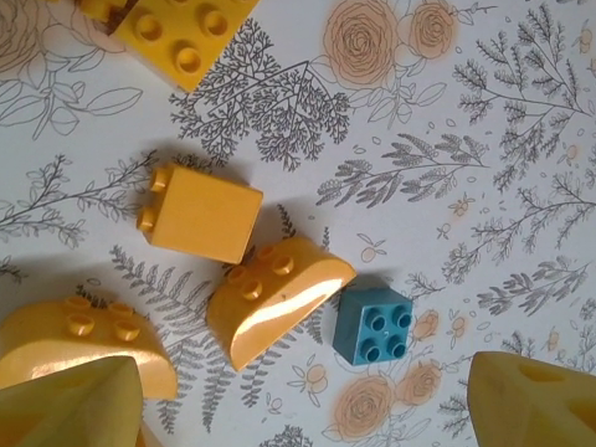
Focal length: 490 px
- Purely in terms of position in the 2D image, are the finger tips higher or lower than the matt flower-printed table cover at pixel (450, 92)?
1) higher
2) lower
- 2
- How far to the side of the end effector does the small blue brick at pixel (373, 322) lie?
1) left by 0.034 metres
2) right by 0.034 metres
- 2
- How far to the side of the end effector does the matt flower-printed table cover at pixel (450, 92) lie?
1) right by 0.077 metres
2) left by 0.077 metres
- 1
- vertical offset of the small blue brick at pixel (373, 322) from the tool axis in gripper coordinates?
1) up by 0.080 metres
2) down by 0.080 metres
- 2
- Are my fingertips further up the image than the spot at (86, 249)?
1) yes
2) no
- 2
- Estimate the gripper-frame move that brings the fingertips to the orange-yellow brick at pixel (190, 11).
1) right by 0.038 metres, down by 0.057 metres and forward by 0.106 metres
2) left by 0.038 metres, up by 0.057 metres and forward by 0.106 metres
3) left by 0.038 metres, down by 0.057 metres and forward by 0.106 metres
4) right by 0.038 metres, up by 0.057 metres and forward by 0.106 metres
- 2
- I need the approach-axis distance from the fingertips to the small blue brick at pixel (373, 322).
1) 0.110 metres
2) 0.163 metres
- 1
